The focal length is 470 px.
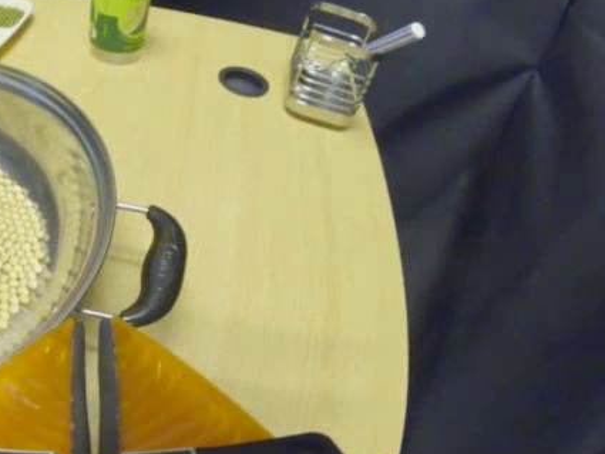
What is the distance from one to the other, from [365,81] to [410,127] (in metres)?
0.451

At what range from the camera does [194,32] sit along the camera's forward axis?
0.511 m

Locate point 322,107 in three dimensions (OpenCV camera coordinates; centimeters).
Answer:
(2.5, -13.1, 44.9)

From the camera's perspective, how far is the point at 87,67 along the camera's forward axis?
1.313 ft

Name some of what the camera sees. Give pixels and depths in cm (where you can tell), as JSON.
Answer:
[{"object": "wooden table", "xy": [281, 239], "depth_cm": 35.2}, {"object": "wire holder", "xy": [330, 61]}]

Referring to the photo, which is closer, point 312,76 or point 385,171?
point 312,76

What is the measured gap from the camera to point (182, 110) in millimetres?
407

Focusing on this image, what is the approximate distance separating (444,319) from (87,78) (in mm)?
793

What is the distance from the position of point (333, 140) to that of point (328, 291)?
0.188 meters

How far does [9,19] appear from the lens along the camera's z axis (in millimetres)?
386

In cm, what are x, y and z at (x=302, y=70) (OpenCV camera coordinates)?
(0.8, -16.9, 43.1)

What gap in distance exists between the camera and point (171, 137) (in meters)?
0.379

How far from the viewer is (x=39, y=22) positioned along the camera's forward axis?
1.386 feet

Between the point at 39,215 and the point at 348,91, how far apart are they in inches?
12.49

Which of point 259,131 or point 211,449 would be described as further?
point 259,131

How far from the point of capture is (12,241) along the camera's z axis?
0.760 ft

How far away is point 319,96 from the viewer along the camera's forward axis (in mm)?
443
